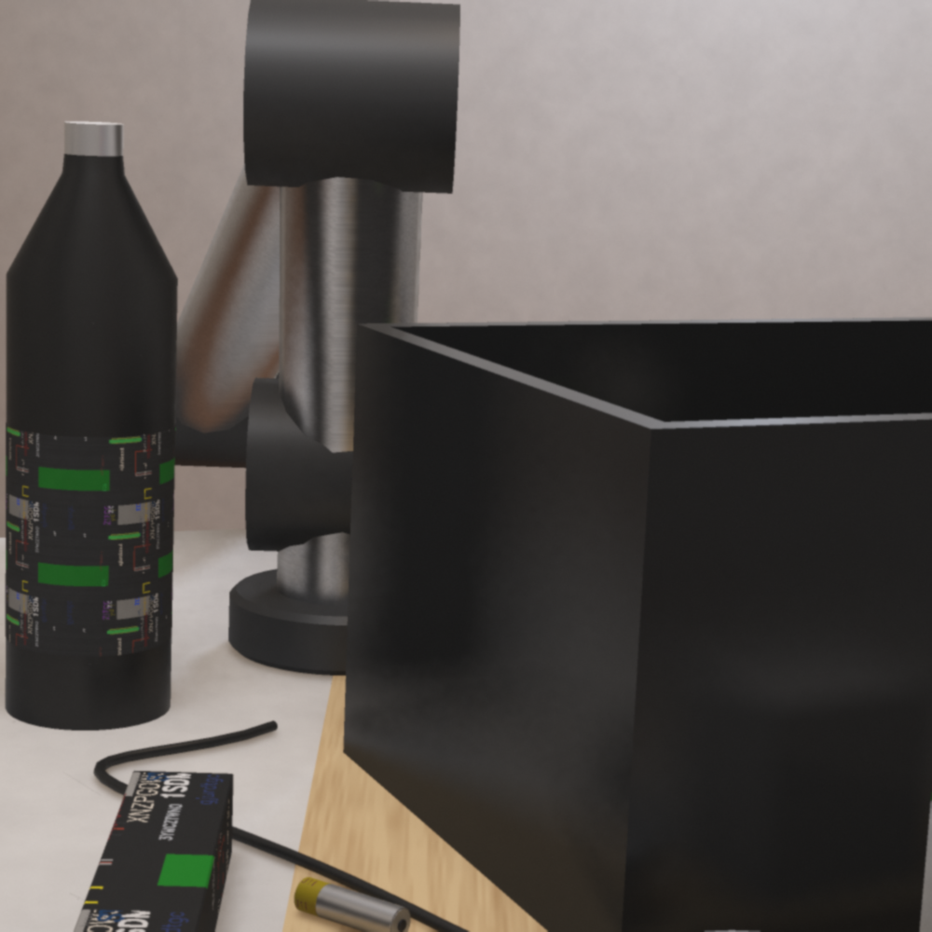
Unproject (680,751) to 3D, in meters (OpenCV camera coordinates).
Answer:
(0.082, 0.109, 0.811)

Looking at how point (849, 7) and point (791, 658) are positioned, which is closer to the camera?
point (791, 658)

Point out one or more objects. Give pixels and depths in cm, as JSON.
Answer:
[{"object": "battery", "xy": [349, 907], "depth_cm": 86.4}]

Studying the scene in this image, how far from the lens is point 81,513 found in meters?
1.09

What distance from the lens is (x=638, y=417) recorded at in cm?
80.4

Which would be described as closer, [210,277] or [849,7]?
[210,277]

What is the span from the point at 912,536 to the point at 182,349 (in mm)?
731

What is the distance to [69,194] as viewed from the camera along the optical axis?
1083 millimetres

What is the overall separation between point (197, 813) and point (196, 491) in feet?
12.54

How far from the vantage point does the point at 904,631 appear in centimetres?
84.3

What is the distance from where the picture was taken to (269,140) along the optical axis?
1108 mm

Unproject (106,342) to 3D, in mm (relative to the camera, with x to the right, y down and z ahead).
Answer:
(-181, -62, 1075)

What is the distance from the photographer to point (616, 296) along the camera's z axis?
448.8cm

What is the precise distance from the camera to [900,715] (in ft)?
2.79

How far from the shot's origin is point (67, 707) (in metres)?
1.11

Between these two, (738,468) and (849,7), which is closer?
(738,468)

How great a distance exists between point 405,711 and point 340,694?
0.18 m

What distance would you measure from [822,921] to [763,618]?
13.3 cm
